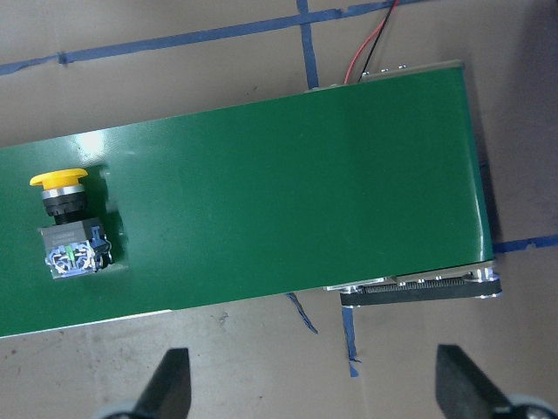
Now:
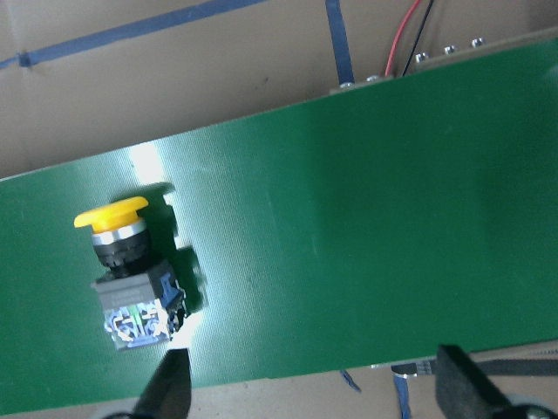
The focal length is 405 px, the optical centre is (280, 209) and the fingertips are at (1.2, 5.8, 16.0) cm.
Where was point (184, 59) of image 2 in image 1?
[192, 68]
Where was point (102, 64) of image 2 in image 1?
[126, 66]
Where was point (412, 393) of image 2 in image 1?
[357, 332]
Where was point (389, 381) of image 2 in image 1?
[339, 321]
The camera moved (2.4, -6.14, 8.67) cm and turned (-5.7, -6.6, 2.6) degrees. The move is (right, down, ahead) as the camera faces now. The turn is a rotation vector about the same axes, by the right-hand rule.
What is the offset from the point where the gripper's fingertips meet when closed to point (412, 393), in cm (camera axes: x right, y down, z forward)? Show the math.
Match in image 1: (357, 332)
Lens distortion: small
Corrected for the turn = (357, 332) rotated by (5.7, 6.6, -2.6) degrees = (409, 287)
Parallax in y = 287 - 393 = -106 px
Pixels from centre = 287 - 209 = 78 px
Depth = (focal length * move down - pixels from centre * move ahead) / parallax = (405 * (-6.14) - 78 * 8.67) / (-106) = (-2486.7 - 676.26) / (-106) = -3162.96 / (-106) = 29.8 cm
Right of the camera = (x - centre x) * depth / focal length = (412 - 280) * 29.8 / 405 = 9.7 cm
Down from the camera = (y - centre y) * depth / focal length = (393 - 209) * 29.8 / 405 = 13.5 cm
Offset = (right, down, depth) - fingertips = (9.7, 13.5, 29.8) - (1.2, 5.8, 16.0) = (8.5, 7.7, 13.8) cm
Between the fingers? no
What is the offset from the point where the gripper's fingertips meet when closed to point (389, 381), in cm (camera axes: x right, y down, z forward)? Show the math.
Match in image 1: (339, 321)
Lens distortion: small
Corrected for the turn = (339, 321) rotated by (5.7, 6.6, -2.6) degrees = (390, 277)
Parallax in y = 277 - 381 = -104 px
Pixels from centre = 277 - 209 = 68 px
Depth = (focal length * move down - pixels from centre * move ahead) / parallax = (405 * (-6.14) - 68 * 8.67) / (-104) = (-2486.7 - 589.56) / (-104) = -3076.26 / (-104) = 29.6 cm
Right of the camera = (x - centre x) * depth / focal length = (389 - 280) * 29.6 / 405 = 8.0 cm
Down from the camera = (y - centre y) * depth / focal length = (381 - 209) * 29.6 / 405 = 12.6 cm
Offset = (right, down, depth) - fingertips = (8.0, 12.6, 29.6) - (1.2, 5.8, 16.0) = (6.8, 6.8, 13.6) cm
Between the fingers? no
